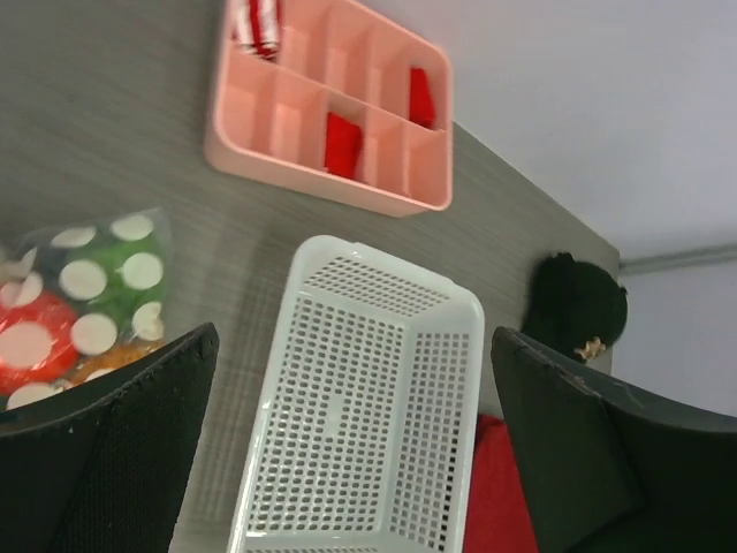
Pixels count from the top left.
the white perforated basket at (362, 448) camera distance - 55.4 centimetres
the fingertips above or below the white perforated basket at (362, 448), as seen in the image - above
